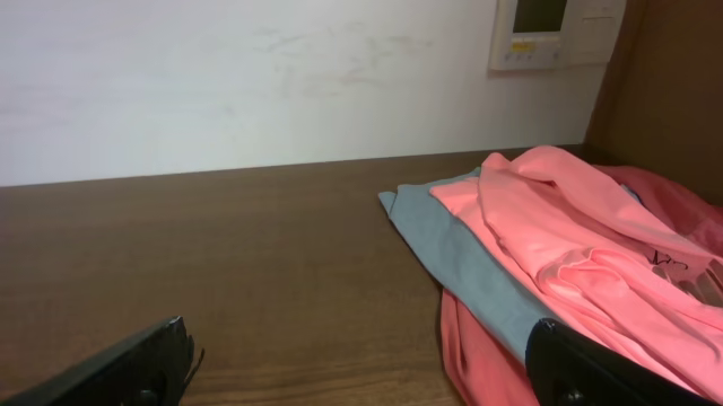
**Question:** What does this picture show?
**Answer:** A pile of pink, red and grey-blue cloth items lies on the right of a brown wooden surface, with a white wall and a wall-mounted control panel behind it and two black gripper fingers in front.

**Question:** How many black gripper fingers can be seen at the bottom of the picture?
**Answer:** Two gripper fingers

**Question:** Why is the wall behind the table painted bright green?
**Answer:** The wall isn't green; it is white.

**Question:** Which is nearer to us in this shot, the white wall at (226, 78) or the surface at (533, 257)?
**Answer:** Pretty sure it's the surface at (533, 257).

**Question:** How far off is the wall panel at (552, 32) from whoever took this picture (cm)?
**Answer:** 57.1 cm from the camera.

**Question:** What's the camera's distance to the teal-grey shirt at (463, 254) (cm)?
**Answer:** About 37.5 cm.

**Question:** Depth reading at the surface at (105, 126) (cm)?
**Answer:** 54.6 cm.

